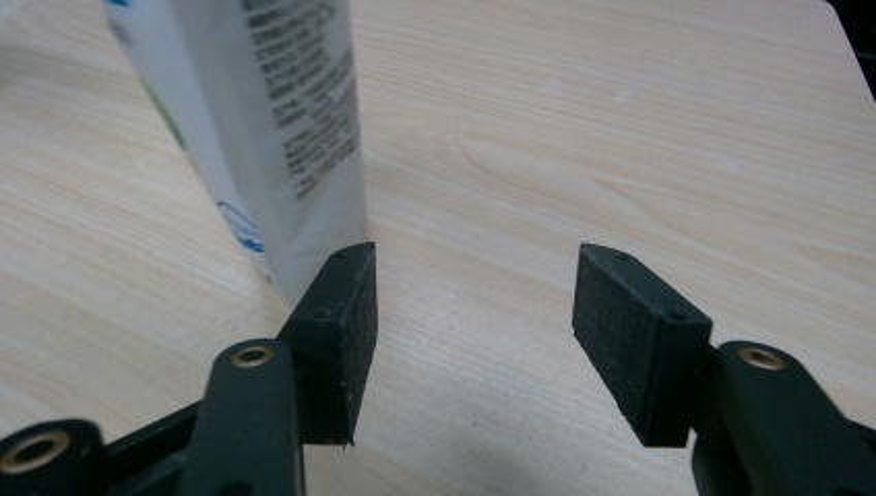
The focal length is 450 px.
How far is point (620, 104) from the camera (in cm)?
25.6
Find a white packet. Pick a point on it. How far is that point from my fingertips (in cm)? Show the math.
Where the fingertips would meet: at (472, 273), depth ≈ 11.2 cm
White packet: at (242, 63), depth ≈ 8.8 cm
Ahead = object depth - fingertip depth = 8.8 - 11.2 = -2.4 cm
Right of the fingertips ≈ -4.7 cm
Down from the fingertips ≈ -4.3 cm
Straight-line distance = sqrt(ahead^2 + right^2 + down^2) = sqrt((-2.4)^2 + (-4.7)^2 + (-4.3)^2) = 6.8 cm
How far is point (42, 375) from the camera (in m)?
0.140
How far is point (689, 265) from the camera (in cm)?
18.1
